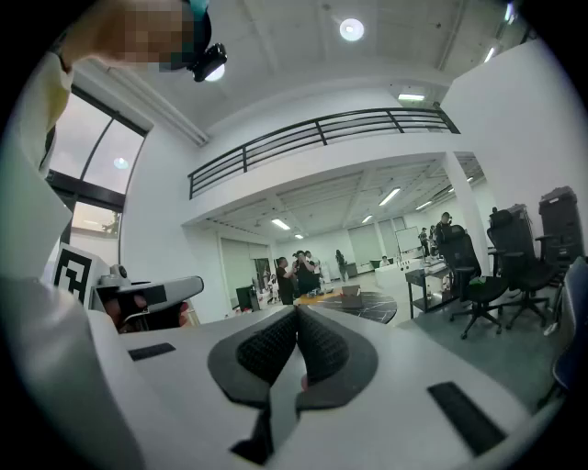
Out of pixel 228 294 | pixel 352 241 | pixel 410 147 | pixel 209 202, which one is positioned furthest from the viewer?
pixel 352 241

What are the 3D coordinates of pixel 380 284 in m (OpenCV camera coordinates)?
(2.820, 1.619, 4.113)

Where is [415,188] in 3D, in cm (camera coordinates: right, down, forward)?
(395.1, -157.5, 364.8)

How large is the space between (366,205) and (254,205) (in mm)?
3740

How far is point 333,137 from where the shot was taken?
2177 millimetres

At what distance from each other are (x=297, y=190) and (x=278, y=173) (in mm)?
763

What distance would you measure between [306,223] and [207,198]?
368.3 cm

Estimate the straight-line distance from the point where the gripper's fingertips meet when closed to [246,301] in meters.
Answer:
4.179

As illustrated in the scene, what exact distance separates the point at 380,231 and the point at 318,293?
512.6cm

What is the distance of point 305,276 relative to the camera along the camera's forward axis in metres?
3.000

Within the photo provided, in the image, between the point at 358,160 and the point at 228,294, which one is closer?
the point at 358,160

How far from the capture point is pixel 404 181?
3158mm

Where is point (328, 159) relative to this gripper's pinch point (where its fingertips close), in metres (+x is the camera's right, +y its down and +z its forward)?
(0.500, -1.248, 1.865)

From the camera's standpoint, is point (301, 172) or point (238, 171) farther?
point (238, 171)

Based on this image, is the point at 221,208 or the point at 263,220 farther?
the point at 263,220

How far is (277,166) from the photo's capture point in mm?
2139

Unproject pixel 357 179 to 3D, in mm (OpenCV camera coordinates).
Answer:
(1350, -1251, 2802)

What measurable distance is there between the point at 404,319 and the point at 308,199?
3373 millimetres

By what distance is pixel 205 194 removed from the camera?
2444 mm

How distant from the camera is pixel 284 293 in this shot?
281.2 centimetres

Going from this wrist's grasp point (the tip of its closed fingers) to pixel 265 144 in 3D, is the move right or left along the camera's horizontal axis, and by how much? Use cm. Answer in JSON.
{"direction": "left", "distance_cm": 59.9}

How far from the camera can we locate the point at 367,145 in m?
1.855

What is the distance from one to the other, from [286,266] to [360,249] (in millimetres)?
4547

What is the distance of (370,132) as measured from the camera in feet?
6.792

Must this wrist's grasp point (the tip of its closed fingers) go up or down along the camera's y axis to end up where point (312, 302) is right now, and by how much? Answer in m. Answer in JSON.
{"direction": "down", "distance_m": 1.084}

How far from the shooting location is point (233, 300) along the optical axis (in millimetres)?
3774

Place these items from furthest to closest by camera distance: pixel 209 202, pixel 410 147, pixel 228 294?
pixel 228 294 > pixel 209 202 > pixel 410 147
